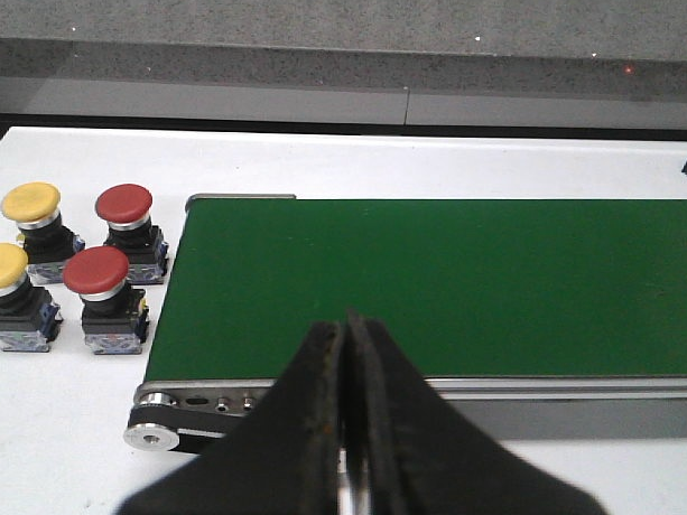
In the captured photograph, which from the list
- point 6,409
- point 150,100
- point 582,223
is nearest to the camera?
point 6,409

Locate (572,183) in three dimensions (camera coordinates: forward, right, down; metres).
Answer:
(0.538, 0.223, -0.073)

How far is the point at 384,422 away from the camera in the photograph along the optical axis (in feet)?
0.26

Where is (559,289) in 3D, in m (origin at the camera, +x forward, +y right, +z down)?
(0.350, 0.136, 0.020)

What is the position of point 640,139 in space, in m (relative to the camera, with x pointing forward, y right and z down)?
(0.597, 0.322, -0.128)

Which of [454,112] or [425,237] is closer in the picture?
[425,237]

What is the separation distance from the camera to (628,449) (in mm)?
349

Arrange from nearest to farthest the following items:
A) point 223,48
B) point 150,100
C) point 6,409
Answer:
point 6,409
point 223,48
point 150,100

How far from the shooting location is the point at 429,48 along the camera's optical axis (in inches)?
20.41

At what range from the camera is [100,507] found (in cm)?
31.7

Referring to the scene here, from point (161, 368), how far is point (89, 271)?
0.280ft

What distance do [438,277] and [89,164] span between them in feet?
1.21

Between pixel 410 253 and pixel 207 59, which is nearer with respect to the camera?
pixel 410 253

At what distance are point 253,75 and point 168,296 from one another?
0.928 feet

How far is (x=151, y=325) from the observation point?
1.326 feet

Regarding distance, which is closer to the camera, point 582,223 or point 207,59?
point 582,223

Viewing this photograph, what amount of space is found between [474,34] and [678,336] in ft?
1.15

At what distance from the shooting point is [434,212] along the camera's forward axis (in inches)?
15.68

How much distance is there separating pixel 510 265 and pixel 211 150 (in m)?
0.33

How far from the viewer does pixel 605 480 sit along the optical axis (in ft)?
1.10

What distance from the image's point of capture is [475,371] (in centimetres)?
30.7

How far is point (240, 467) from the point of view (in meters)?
0.07

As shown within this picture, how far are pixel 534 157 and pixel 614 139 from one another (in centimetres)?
10.5
